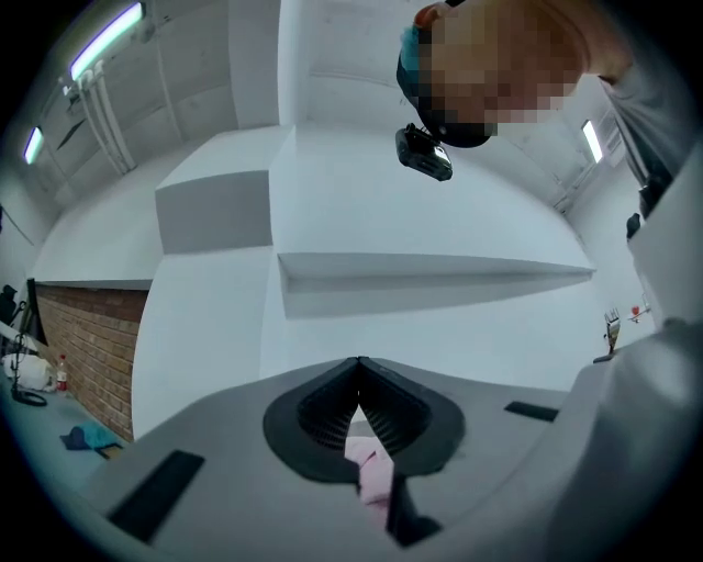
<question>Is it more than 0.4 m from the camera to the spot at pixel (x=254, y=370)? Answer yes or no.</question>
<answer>no</answer>
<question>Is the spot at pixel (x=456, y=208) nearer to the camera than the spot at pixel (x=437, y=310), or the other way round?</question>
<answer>the spot at pixel (x=437, y=310)</answer>
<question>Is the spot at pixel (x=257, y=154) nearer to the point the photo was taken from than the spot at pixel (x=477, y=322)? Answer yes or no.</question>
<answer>yes</answer>
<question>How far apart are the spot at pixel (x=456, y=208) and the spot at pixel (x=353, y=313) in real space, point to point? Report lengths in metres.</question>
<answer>0.748 m</answer>
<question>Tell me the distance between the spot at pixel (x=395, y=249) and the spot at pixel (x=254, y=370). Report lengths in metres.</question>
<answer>0.504 m</answer>
